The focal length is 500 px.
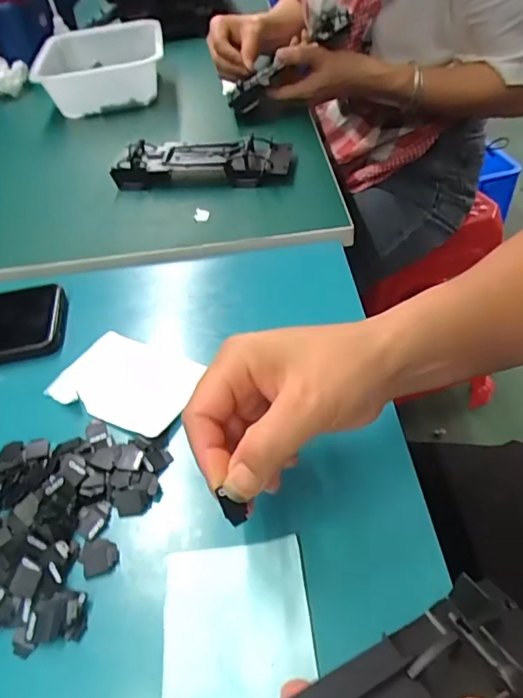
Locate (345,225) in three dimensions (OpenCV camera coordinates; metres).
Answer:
(0.077, -0.114, 0.464)

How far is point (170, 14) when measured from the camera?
37.93 inches

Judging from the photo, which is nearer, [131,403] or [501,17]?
[131,403]

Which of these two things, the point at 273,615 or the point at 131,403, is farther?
the point at 131,403

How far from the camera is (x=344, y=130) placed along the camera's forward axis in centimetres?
80.0

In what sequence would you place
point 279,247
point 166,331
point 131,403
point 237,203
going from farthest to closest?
point 237,203
point 279,247
point 166,331
point 131,403

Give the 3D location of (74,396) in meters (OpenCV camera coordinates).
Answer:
(-0.132, 0.033, 0.356)

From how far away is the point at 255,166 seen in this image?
52.6 centimetres

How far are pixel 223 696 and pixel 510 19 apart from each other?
720 millimetres

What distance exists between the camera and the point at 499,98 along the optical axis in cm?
64.2

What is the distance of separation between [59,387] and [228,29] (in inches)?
20.63

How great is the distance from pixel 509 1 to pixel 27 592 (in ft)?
2.404

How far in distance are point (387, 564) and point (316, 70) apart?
0.568 m

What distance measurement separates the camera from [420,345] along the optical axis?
0.265 metres

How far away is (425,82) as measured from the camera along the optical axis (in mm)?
634

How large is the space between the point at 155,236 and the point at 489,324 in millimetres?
313

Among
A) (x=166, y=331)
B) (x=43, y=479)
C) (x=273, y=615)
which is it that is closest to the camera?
(x=273, y=615)

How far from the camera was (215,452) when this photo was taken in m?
0.238

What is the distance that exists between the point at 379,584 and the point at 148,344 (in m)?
0.235

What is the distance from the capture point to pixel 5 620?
257 millimetres

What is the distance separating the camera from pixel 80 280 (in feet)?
1.458

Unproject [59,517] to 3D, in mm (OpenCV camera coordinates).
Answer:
(-113, 94, 281)

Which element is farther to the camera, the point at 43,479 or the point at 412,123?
the point at 412,123
